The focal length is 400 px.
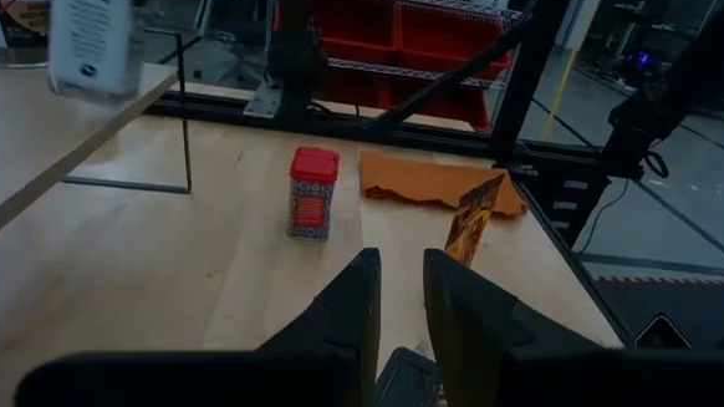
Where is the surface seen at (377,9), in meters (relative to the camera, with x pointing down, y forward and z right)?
(-0.953, 1.960, 0.077)

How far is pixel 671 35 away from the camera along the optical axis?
13.502ft

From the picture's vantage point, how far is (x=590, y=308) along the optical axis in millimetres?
402

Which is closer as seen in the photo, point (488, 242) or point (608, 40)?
point (488, 242)

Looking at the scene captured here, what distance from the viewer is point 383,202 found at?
0.516m

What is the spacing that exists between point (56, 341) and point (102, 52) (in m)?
0.202

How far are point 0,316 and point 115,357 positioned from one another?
363 mm

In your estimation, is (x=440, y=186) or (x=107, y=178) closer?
(x=107, y=178)

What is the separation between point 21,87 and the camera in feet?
0.975

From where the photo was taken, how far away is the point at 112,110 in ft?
0.954

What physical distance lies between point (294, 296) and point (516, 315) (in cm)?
30.6

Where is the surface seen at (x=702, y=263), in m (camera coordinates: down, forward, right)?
(0.304, 2.016, 1.735)

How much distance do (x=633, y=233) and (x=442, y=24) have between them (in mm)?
1525

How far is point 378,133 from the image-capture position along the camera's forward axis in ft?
2.181

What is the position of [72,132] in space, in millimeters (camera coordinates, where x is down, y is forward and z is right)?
(-45, 253, -182)

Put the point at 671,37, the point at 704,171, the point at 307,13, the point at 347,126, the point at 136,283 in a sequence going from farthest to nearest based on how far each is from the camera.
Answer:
the point at 671,37 > the point at 704,171 > the point at 347,126 > the point at 307,13 > the point at 136,283

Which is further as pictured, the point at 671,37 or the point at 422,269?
the point at 671,37

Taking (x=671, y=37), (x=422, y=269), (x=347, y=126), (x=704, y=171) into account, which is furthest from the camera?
(x=671, y=37)

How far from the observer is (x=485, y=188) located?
0.330 meters

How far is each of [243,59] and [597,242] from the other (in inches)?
108.43

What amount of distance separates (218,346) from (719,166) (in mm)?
4348

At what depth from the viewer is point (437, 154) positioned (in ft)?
2.183

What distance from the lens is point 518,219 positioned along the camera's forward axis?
0.531 meters
